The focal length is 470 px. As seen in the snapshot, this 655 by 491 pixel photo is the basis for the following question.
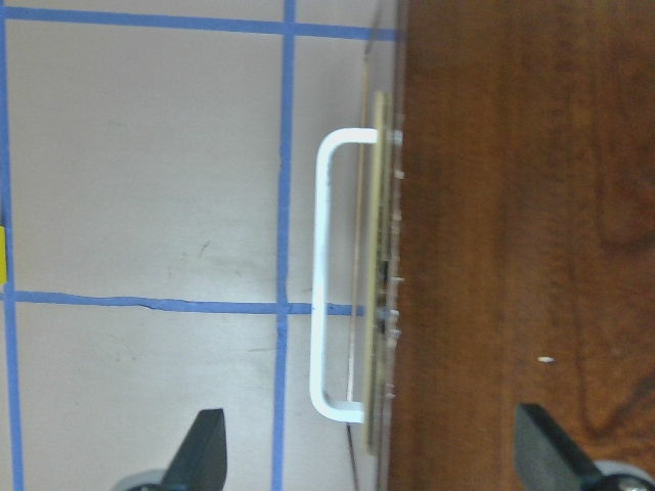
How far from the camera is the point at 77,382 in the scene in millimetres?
433

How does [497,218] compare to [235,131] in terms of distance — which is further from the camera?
[235,131]

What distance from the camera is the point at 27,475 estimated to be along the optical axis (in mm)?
443

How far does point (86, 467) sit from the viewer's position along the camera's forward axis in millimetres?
444

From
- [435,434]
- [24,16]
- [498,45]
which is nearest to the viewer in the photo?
[498,45]

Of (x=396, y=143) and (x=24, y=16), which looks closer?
(x=396, y=143)

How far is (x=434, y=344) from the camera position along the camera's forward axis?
21.6 centimetres

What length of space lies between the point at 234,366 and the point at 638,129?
1.173 ft

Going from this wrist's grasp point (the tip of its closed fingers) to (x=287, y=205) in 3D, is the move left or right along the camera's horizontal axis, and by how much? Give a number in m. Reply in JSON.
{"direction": "left", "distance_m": 0.051}

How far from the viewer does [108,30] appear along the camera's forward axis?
396 millimetres

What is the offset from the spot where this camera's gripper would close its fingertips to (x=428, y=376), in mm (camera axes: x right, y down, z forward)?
(33, 2, 57)

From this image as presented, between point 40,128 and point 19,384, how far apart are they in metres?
0.231

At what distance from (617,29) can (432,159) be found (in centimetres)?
9.7

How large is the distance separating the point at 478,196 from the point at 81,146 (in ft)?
1.143

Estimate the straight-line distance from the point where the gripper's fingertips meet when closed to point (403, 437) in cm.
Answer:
7.2

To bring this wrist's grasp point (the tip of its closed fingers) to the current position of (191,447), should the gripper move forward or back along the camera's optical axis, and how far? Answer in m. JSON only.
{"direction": "back", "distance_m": 0.038}

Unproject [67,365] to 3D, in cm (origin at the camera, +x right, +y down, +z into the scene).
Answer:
(-23.9, 10.8, 43.1)

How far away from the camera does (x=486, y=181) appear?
0.208 m

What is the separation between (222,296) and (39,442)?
0.222 metres

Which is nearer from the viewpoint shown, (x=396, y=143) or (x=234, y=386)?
(x=396, y=143)

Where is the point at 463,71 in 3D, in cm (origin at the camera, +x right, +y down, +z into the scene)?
(5.7, -7.5, 20.2)

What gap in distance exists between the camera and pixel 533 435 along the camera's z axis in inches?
5.16

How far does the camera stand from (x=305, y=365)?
43.7 cm

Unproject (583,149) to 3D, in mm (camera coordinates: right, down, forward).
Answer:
(111, -43, 208)

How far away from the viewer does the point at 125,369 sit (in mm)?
433

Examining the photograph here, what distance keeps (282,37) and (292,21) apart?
1.5 cm

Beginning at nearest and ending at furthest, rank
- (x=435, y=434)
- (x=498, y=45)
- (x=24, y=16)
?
(x=498, y=45) < (x=435, y=434) < (x=24, y=16)
